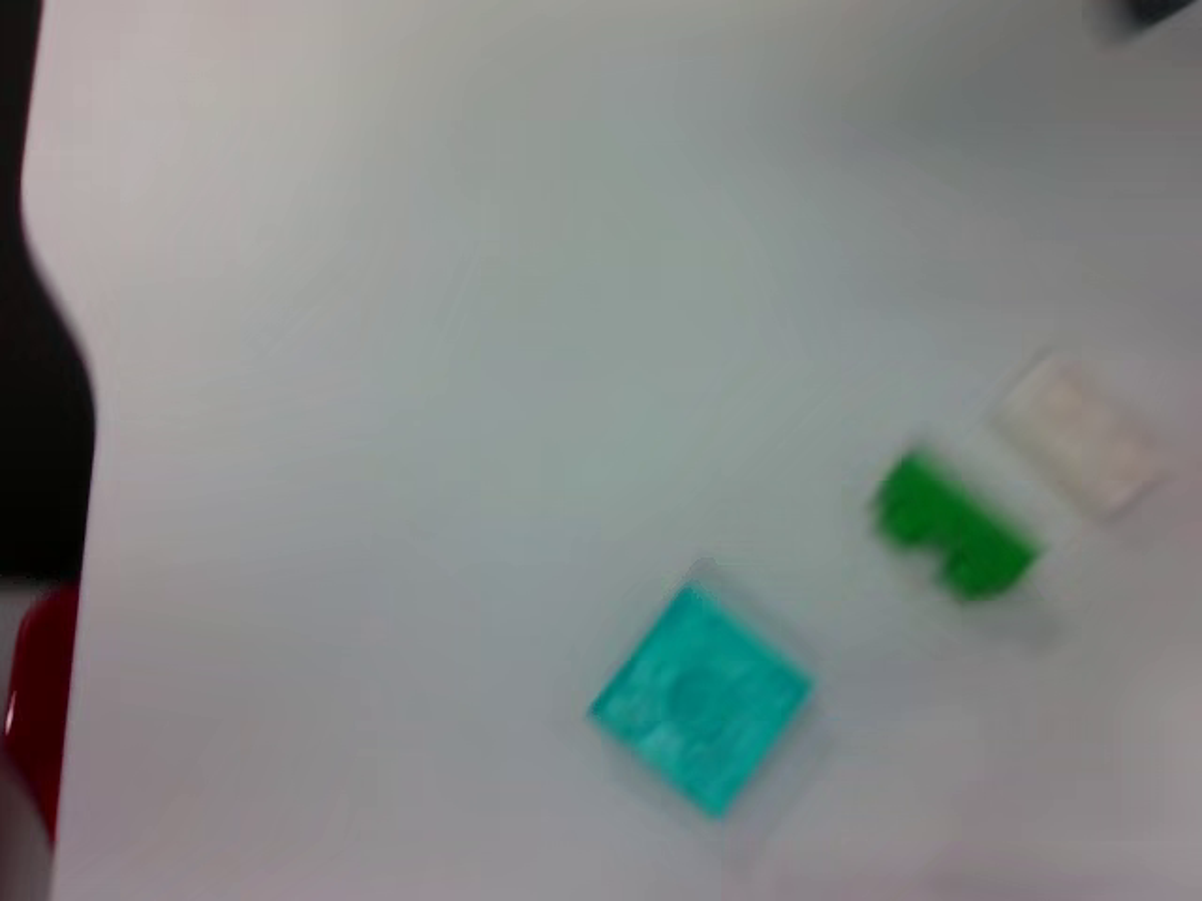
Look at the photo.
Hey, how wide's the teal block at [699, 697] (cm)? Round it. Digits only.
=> 3
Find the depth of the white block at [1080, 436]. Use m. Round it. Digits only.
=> 0.23
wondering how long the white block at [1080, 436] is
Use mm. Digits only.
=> 34
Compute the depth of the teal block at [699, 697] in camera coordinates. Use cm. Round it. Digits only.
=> 22
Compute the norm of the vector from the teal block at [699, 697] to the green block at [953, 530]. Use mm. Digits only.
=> 59
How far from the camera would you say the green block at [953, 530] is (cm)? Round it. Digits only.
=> 22
